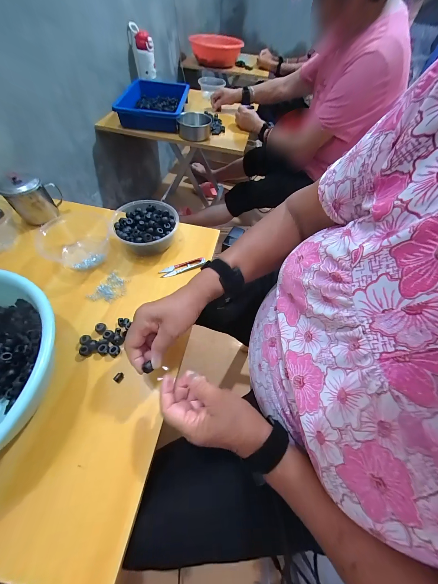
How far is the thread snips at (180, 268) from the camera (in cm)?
46.8
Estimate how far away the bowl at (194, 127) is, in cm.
82.4
